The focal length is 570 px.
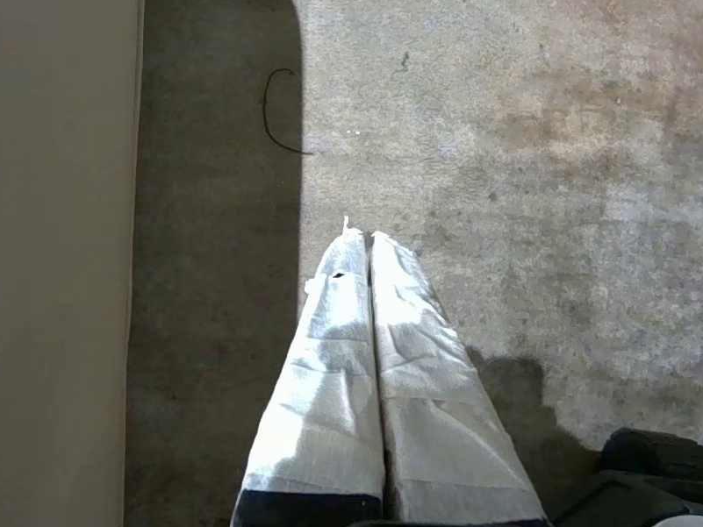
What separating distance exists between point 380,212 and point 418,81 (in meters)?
0.143

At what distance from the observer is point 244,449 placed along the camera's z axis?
1.911 feet

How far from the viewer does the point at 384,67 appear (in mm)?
601

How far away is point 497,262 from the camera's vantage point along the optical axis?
1.982ft

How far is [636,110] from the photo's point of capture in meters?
0.618

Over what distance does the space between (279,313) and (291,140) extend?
0.593 ft

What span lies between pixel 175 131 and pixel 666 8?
532 mm

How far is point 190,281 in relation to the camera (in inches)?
22.89

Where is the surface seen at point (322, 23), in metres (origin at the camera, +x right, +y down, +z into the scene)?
(-0.031, -0.251, 0.597)

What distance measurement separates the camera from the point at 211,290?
0.583m

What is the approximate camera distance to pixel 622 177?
2.017ft

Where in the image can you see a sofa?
(14, 262)

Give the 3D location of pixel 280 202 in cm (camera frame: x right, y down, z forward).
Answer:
(-7.5, -6.3, 59.0)

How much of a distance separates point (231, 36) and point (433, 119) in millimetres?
228

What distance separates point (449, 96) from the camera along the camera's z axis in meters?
0.605
